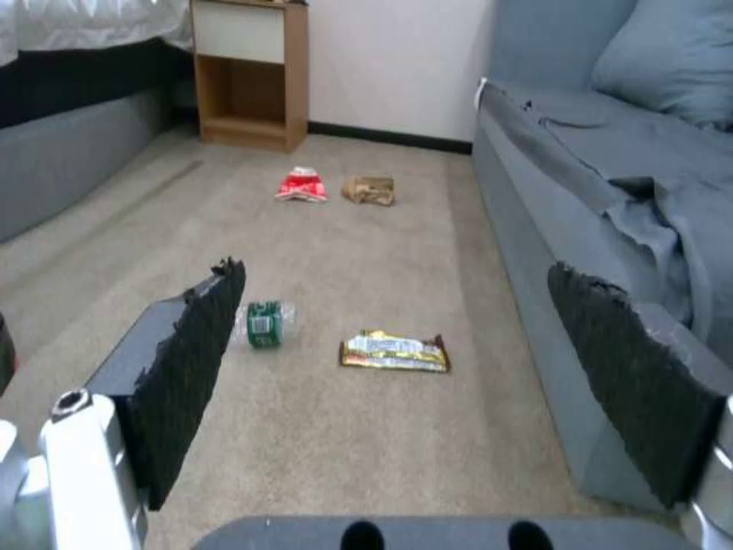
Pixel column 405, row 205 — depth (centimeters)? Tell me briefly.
Measured from the camera, pixel column 405, row 205 is 130 centimeters away.

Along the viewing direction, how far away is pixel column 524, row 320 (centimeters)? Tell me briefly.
Along the camera's viewing axis, pixel column 524, row 320 is 82 centimeters out.

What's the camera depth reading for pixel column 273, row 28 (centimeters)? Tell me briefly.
Along the camera's viewing axis, pixel column 273, row 28 is 143 centimeters out.

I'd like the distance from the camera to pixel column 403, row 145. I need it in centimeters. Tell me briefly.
Pixel column 403, row 145 is at a depth of 186 centimeters.

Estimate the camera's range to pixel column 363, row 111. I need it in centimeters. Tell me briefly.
From the lens, pixel column 363, row 111 is about 183 centimeters away.

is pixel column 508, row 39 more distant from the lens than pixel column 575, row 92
Yes

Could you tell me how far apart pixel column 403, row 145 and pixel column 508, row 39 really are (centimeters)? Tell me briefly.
The distance separating pixel column 403, row 145 and pixel column 508, row 39 is roughly 58 centimeters.

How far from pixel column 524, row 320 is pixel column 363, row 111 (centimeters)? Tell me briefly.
distance from pixel column 363, row 111 to pixel column 524, row 320 is roughly 127 centimeters

